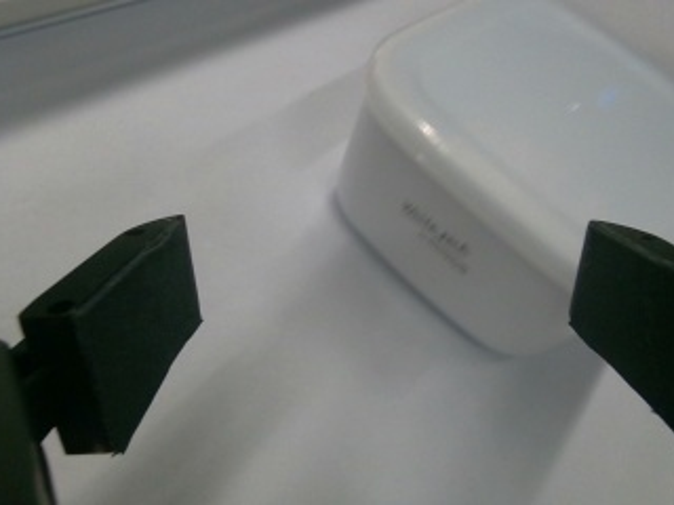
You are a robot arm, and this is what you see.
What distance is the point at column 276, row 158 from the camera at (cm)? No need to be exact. About 19 centimeters
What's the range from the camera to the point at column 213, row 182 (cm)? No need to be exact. About 17 centimeters
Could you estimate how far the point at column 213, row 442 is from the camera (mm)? About 128 millimeters
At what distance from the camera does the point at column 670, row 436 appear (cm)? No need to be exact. About 17 centimeters
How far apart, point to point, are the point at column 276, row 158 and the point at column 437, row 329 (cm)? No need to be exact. About 9 centimeters
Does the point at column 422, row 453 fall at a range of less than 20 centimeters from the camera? Yes
